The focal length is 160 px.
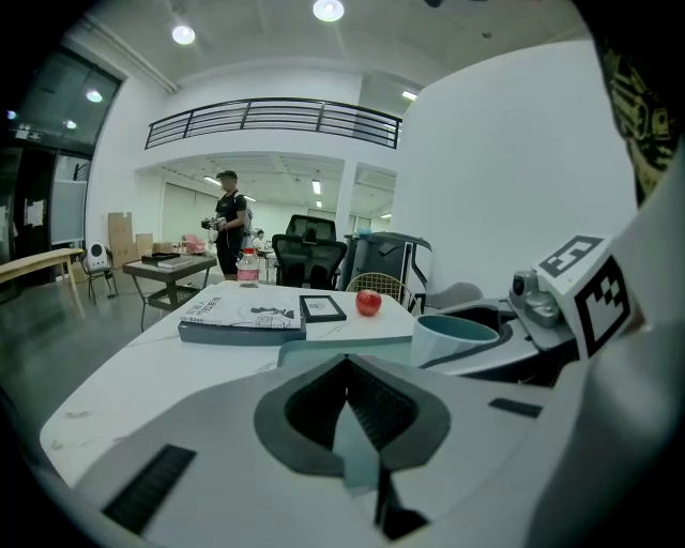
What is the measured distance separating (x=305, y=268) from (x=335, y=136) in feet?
8.694

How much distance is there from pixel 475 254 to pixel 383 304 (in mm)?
1064

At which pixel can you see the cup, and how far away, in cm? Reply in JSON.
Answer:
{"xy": [450, 337], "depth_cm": 10.4}

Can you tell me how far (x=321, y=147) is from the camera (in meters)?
2.362

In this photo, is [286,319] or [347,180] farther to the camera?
[347,180]

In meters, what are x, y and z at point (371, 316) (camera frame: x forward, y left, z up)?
(0.480, -0.086, -0.126)

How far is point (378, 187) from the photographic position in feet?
11.993

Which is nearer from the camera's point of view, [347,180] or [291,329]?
[291,329]

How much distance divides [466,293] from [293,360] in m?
1.282

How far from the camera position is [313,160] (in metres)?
2.577

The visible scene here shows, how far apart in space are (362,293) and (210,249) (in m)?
6.775

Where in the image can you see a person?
[227,221]

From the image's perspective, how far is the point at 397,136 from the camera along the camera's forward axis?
8.253 feet

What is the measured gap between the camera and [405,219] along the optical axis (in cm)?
222.1

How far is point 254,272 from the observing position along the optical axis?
43.0cm

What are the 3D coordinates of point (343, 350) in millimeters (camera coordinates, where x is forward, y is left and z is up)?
(303, 1, -150)

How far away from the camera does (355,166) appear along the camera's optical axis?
2.479m

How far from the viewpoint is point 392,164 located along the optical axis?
8.188 ft

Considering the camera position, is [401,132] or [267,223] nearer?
[401,132]
